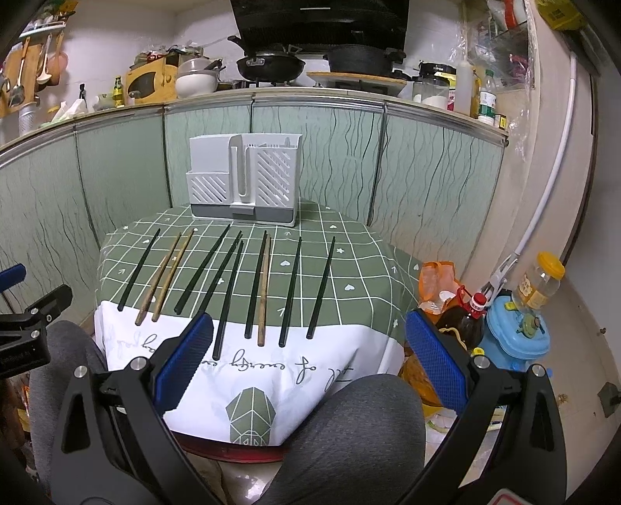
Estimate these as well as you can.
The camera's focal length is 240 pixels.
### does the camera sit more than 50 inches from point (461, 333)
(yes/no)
No.

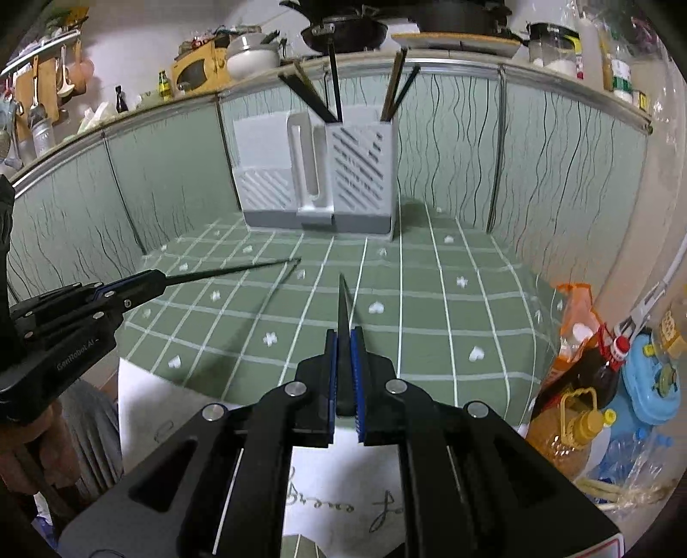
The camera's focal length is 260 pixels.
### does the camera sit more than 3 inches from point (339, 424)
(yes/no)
Yes.

